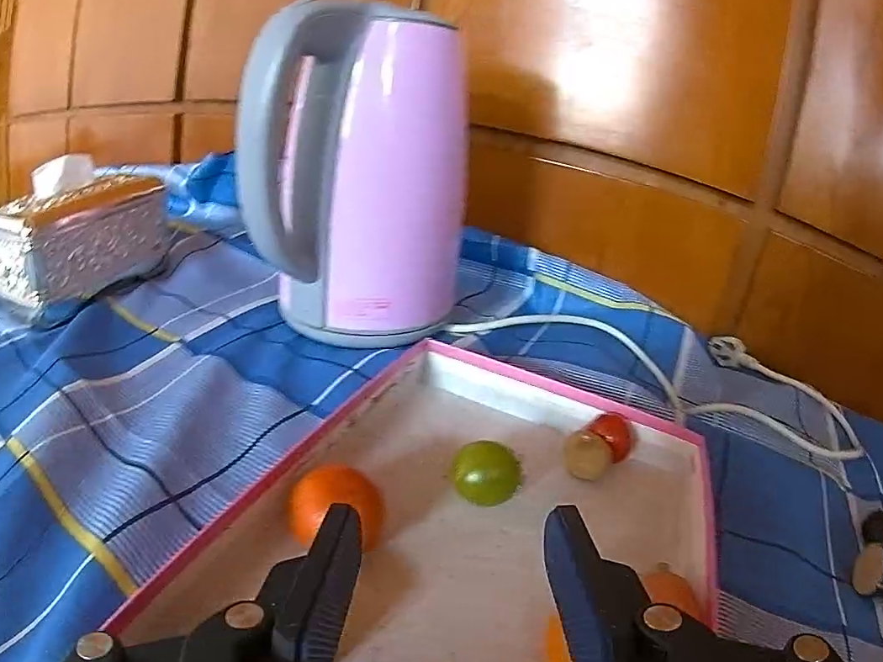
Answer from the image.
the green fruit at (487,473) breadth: 3.3 centimeters.
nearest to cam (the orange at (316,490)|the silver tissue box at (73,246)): The orange.
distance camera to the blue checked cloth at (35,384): 25.8 centimeters.
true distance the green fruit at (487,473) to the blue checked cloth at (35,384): 29.1 centimeters.
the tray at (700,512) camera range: 23.3 centimeters.
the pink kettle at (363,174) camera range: 30.6 centimeters.
